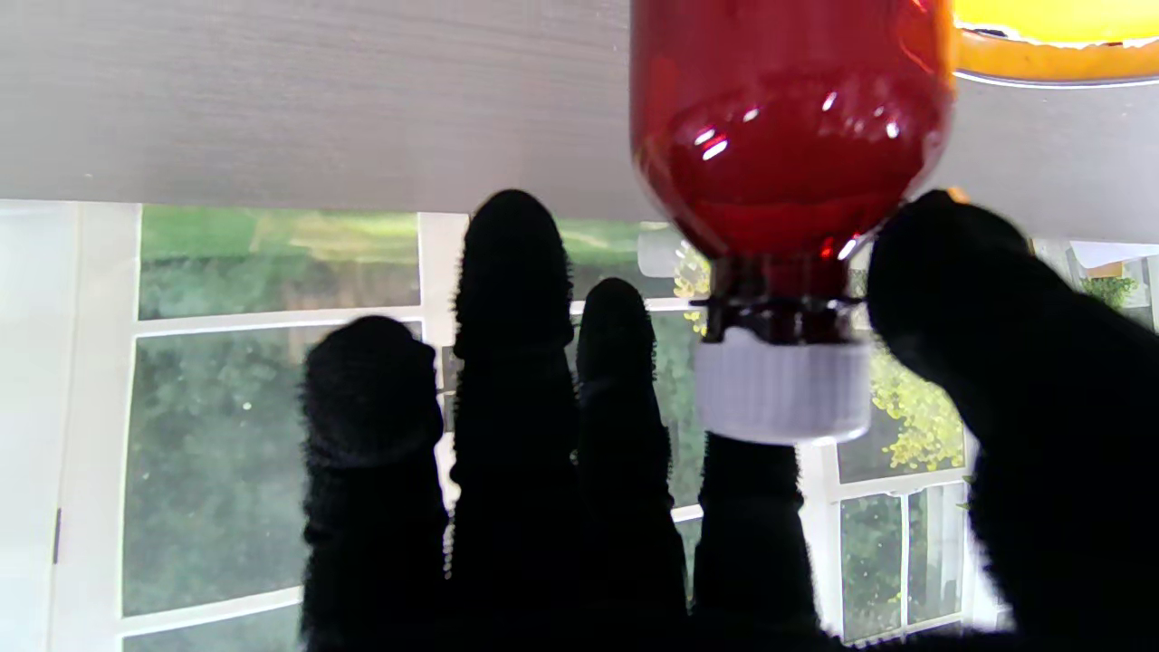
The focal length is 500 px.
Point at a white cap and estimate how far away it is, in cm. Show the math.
Location: (782, 395)
Edge pixels: (776, 444), (787, 345)
Apparent size = √((787 - 776)² + (444 - 345)²) = 100 px
Actual size ≈ 1.7 cm
Distance from the camera = focal length × actual size / apparent size = 500 × 1.7 / 100 = 8.5 cm
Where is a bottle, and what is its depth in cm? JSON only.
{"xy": [794, 91], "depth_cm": 7.7}
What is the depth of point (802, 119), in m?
0.078
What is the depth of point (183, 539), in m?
0.362
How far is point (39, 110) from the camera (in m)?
0.230
